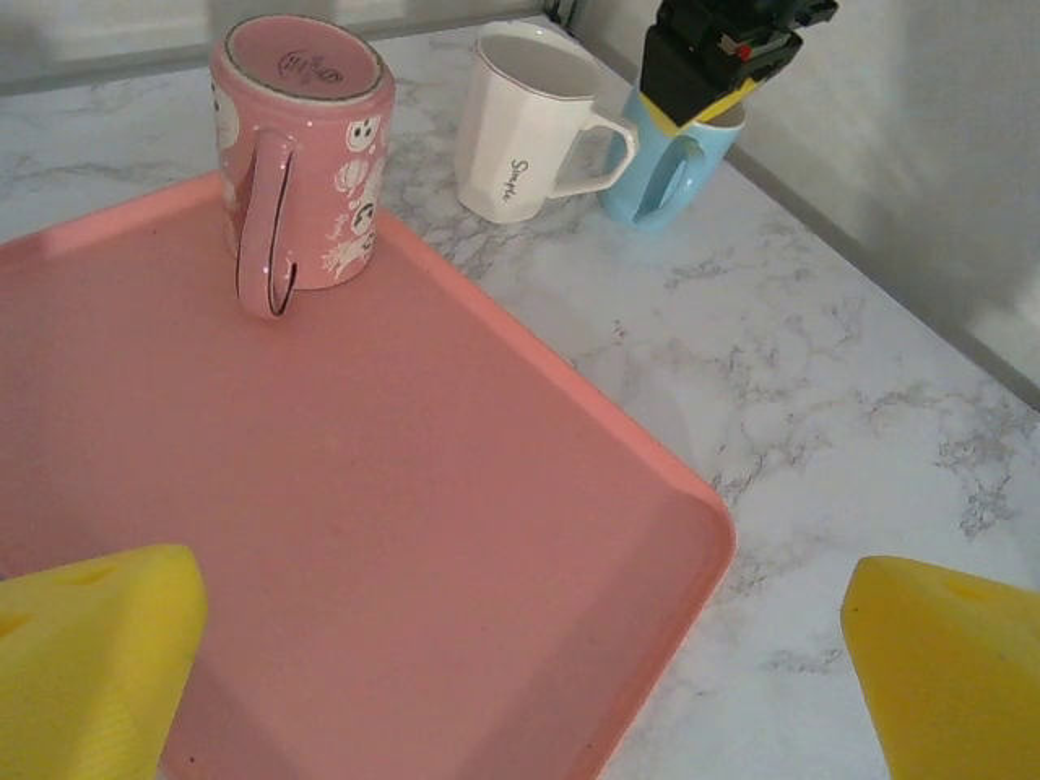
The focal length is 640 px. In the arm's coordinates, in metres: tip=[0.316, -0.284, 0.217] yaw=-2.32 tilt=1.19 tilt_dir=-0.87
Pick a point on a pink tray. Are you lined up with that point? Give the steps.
Pink tray: at (460, 564)
Going straight down, the gripper lands at: (379, 762)
Offset right in the picture ~ 0.026 m
Offset up in the picture ~ 0.085 m
Picture right, in the arm's axes = (cos(yaw), sin(yaw)) = (cos(-2.32), sin(-2.32)) = (-0.681, -0.732)
Picture up, in the arm's axes = (-sin(yaw), cos(yaw)) = (0.732, -0.681)
Move = offset right * picture right + offset up * picture up = 0.026 * (-0.681, -0.732) + 0.085 * (0.732, -0.681) = (0.045, -0.077) m
New position = tip + move = (0.316, -0.284) + (0.045, -0.077) = (0.361, -0.361) m
Distance to move = sqrt(0.045**2 + (-0.077)**2) = 0.089 m
Lined up (within 0.02 m)? 0.089 >= 0.02, so no
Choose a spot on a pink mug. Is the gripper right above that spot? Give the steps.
Pink mug: at (301, 88)
Going straight down, the gripper lands at: (379, 762)
Offset right in the picture ~ -0.086 m
Offset up in the picture ~ 0.252 m
Picture right, in the arm's axes = (cos(yaw), sin(yaw)) = (cos(-2.32), sin(-2.32)) = (-0.681, -0.732)
Picture up, in the arm's axes = (-sin(yaw), cos(yaw)) = (0.732, -0.681)
Move = offset right * picture right + offset up * picture up = -0.086 * (-0.681, -0.732) + 0.252 * (0.732, -0.681) = (0.243, -0.109) m
New position = tip + move = (0.316, -0.284) + (0.243, -0.109) = (0.559, -0.393) m
Distance to move = sqrt(0.243**2 + (-0.109)**2) = 0.266 m
Lined up (within 0.02 m)? 0.266 >= 0.02, so no
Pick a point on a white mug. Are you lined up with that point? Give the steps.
White mug: at (537, 134)
Going straight down, the gripper lands at: (379, 762)
Offset right in the picture ~ 0.039 m
Offset up in the picture ~ 0.324 m
Picture right, in the arm's axes = (cos(yaw), sin(yaw)) = (cos(-2.32), sin(-2.32)) = (-0.681, -0.732)
Picture up, in the arm's axes = (-sin(yaw), cos(yaw)) = (0.732, -0.681)
Move = offset right * picture right + offset up * picture up = 0.039 * (-0.681, -0.732) + 0.324 * (0.732, -0.681) = (0.211, -0.249) m
New position = tip + move = (0.316, -0.284) + (0.211, -0.249) = (0.527, -0.533) m
Distance to move = sqrt(0.211**2 + (-0.249)**2) = 0.326 m
Lined up (within 0.02 m)? 0.326 >= 0.02, so no
